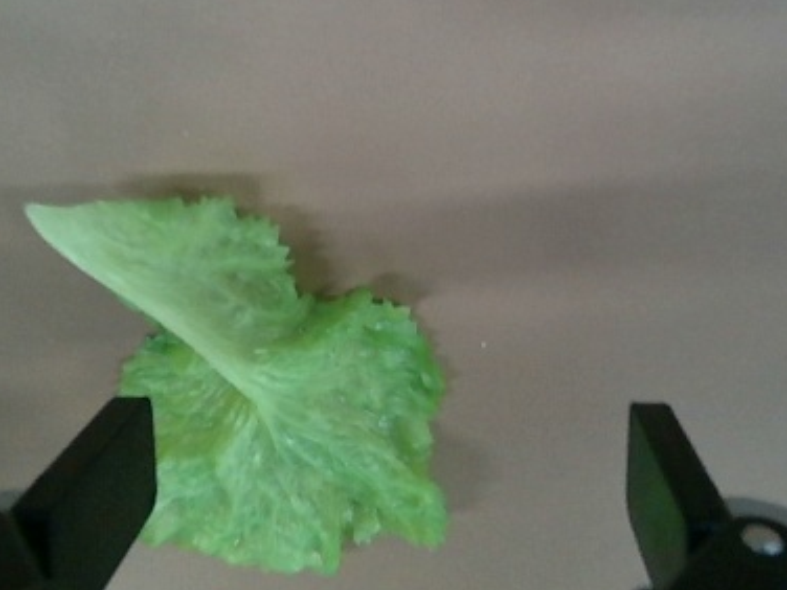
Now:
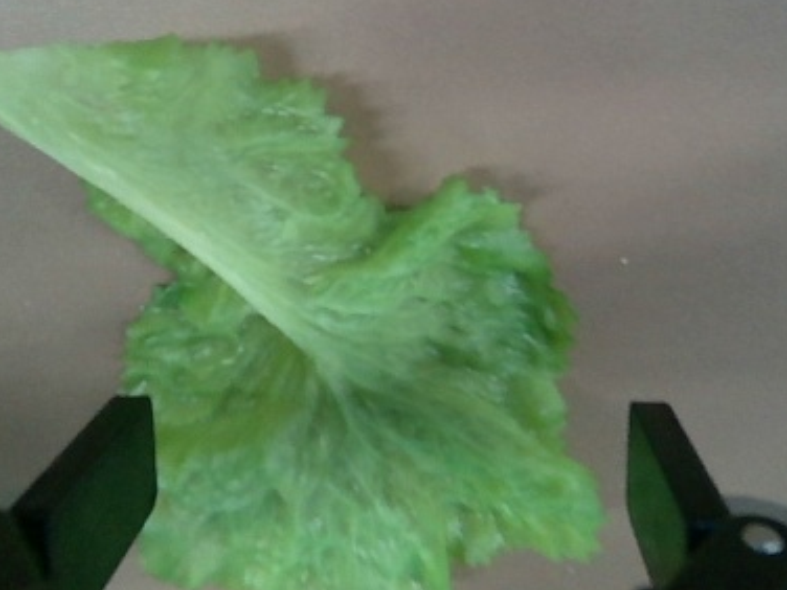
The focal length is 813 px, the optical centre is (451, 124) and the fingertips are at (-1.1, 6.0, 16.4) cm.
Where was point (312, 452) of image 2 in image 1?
[250, 464]
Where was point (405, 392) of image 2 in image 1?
[318, 427]
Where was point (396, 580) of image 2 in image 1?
[301, 550]
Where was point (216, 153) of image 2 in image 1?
[200, 270]
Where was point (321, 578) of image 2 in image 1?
[248, 544]
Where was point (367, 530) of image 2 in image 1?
[283, 515]
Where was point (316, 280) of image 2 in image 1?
[262, 351]
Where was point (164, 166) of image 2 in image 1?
[164, 279]
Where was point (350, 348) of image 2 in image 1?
[282, 397]
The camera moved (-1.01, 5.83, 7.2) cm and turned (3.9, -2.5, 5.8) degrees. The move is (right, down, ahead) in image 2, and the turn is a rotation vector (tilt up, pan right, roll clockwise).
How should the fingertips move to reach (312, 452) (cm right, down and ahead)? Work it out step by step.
Match in image 1: (250, 464)
Lens distortion: small
Without the rotation = (250, 464) rotated by (-3.9, 2.5, -5.8) degrees = (320, 545)
Parallax in y = 545 - 452 = 93 px
Pixels from centre = 545 - 124 = 421 px
Depth = (focal length * move down - pixels from centre * move ahead) / parallax = (813 * 5.83 - 421 * 7.2) / 93 = (4739.79 - 3031.2) / 93 = 1708.59 / 93 = 18.4 cm
Right of the camera = (x - centre x) * depth / focal length = (312 - 451) * 18.4 / 813 = -3.1 cm
Down from the camera = (y - centre y) * depth / focal length = (452 - 124) * 18.4 / 813 = 7.4 cm
From the fingertips = (right, down, depth) - fingertips = (-3.1, 7.4, 18.4) - (-1.1, 6.0, 16.4) = (-2.0, 1.4, 2.0) cm
If I closed now, would that point be between the fingertips? no
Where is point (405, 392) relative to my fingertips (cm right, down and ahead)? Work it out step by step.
Match in image 1: (318, 427)
Lens distortion: small
Without the rotation = (318, 427) rotated by (-3.9, 2.5, -5.8) degrees = (386, 500)
Parallax in y = 500 - 392 = 108 px
Pixels from centre = 500 - 124 = 376 px
Depth = (focal length * move down - pixels from centre * move ahead) / parallax = (813 * 5.83 - 376 * 7.2) / 108 = (4739.79 - 2707.2) / 108 = 2032.59 / 108 = 18.8 cm
Right of the camera = (x - centre x) * depth / focal length = (405 - 451) * 18.8 / 813 = -1.1 cm
Down from the camera = (y - centre y) * depth / focal length = (392 - 124) * 18.8 / 813 = 6.2 cm
From the fingertips = (right, down, depth) - fingertips = (-1.1, 6.2, 18.8) - (-1.1, 6.0, 16.4) = (0.0, 0.2, 2.4) cm
If I closed now, would that point be between the fingertips? no
